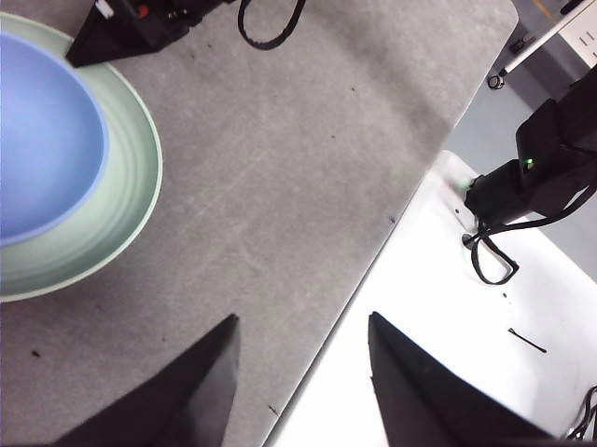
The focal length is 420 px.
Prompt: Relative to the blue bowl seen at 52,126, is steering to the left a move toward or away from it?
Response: toward

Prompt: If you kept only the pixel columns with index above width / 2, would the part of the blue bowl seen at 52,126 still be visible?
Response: no

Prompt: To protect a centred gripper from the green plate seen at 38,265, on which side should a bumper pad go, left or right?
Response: left

